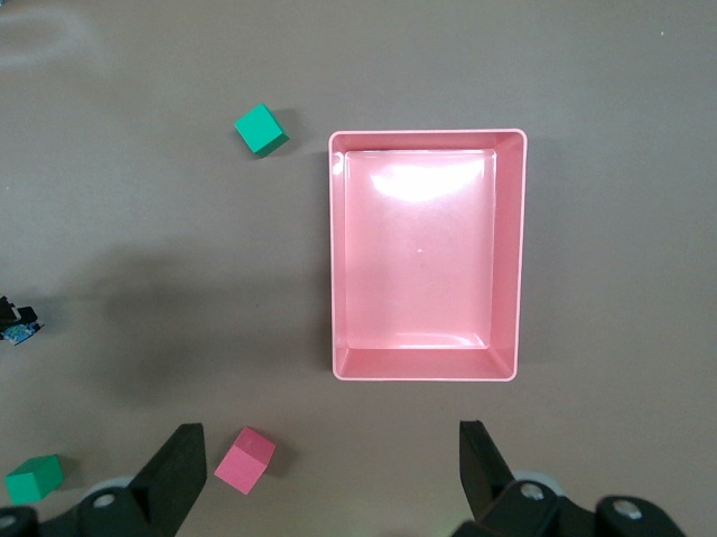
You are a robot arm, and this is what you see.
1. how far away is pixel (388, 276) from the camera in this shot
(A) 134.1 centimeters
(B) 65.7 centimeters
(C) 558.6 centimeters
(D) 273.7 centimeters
B
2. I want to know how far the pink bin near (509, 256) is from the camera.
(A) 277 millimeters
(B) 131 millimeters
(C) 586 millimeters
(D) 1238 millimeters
C
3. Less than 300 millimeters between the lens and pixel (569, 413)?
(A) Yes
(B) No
B
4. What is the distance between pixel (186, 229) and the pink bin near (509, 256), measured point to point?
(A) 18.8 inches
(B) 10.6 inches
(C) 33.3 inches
A
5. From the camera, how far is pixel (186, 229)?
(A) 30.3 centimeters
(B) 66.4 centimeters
B
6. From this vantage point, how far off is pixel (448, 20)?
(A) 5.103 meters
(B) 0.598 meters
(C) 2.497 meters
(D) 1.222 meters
B
